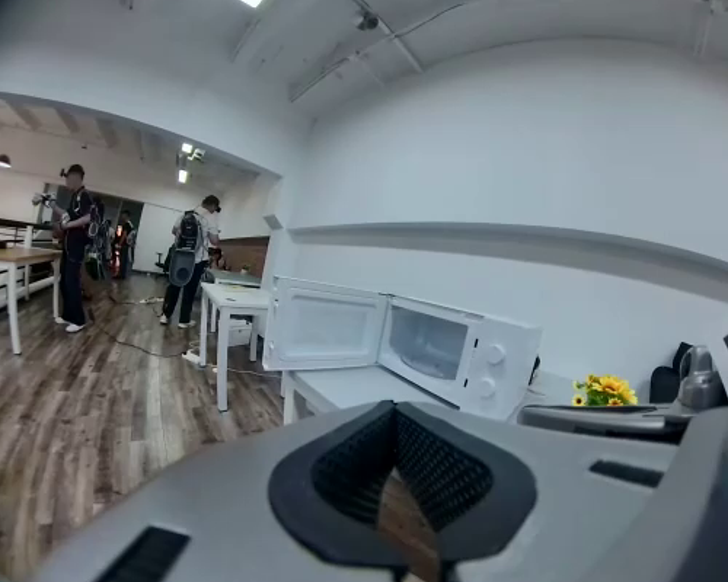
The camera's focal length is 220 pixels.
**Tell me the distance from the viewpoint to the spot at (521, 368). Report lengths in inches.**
Around 16.5 inches.

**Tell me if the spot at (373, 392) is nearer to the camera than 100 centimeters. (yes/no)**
yes

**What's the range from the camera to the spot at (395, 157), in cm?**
It's 158.7 centimeters away.

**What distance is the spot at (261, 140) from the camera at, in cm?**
Looks like 229.8 centimeters.

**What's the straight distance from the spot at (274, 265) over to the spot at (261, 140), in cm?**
155.3 centimeters

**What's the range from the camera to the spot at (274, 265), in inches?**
Around 109.5 inches.

